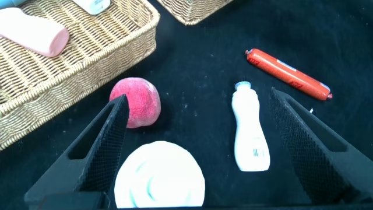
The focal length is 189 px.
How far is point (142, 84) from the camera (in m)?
0.235
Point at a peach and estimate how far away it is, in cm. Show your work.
Position in the image: (137, 102)
Edges: (122, 79), (152, 124)
Size in the image = √((152 - 122)² + (124 - 79)²) = 54 px
Physical size ≈ 6.8 cm
Distance = focal length × physical size / size in the image = 189 × 6.8 / 54 = 23.8 cm
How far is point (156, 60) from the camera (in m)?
0.326
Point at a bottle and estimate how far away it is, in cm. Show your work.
Position in the image: (249, 134)
Edges: (237, 83), (255, 171)
Size in the image = √((255 - 237)² + (171 - 83)²) = 90 px
Physical size ≈ 13.8 cm
Distance = focal length × physical size / size in the image = 189 × 13.8 / 90 = 29.0 cm
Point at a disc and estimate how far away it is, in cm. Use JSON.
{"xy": [158, 178], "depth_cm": 23.4}
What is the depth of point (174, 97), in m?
0.303
